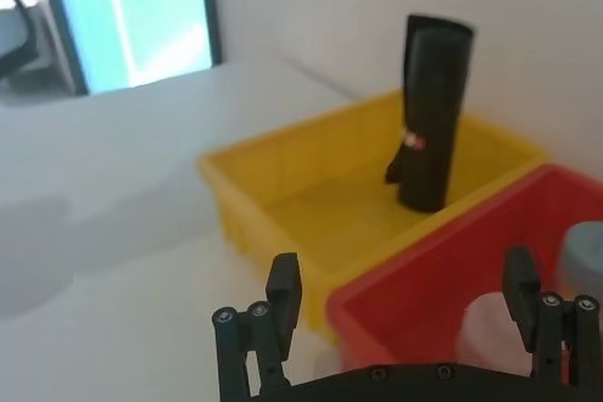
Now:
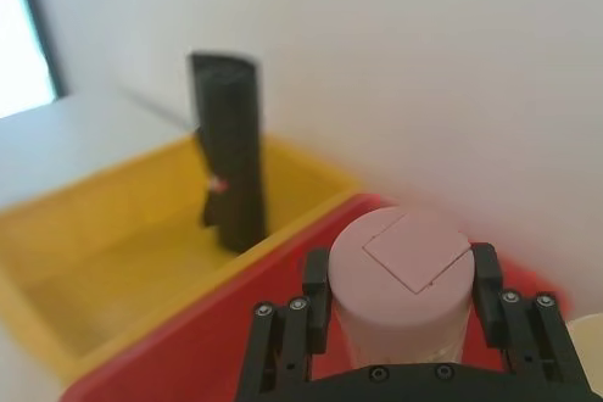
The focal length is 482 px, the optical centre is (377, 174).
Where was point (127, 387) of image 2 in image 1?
[366, 303]
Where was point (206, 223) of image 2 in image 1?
[388, 180]
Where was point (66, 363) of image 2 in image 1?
[322, 275]
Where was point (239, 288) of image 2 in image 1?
[453, 232]
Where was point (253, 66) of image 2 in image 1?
[471, 31]
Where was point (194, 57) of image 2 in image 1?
[410, 18]
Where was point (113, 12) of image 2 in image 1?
out of view
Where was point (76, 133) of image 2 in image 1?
[251, 93]
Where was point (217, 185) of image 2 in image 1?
[414, 143]
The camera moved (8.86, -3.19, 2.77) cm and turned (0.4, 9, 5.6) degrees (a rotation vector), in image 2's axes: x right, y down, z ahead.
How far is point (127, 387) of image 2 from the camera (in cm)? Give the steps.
In image 1: (366, 303)
Lens distortion: small
Corrected for the turn = (366, 303) rotated by (-0.4, -9, -5.6) degrees = (303, 313)
Parallax in x = 303 - 127 = 176 px
Pixels from centre = 303 - 377 = -74 px
Depth = (focal length * move right - pixels from centre * move ahead) / parallax = (482 * 8.86 - (-74) * 2.77) / 176 = (4270.52 - (-204.98)) / 176 = 4475.5 / 176 = 25.4 cm
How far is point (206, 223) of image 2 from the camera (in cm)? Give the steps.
In image 1: (388, 180)
Lens distortion: small
Corrected for the turn = (388, 180) rotated by (-0.4, -9, -5.6) degrees = (313, 186)
Parallax in x = 313 - 206 = 107 px
Pixels from centre = 313 - 377 = -64 px
Depth = (focal length * move right - pixels from centre * move ahead) / parallax = (482 * 8.86 - (-64) * 2.77) / 107 = (4270.52 - (-177.28)) / 107 = 4447.8 / 107 = 41.6 cm
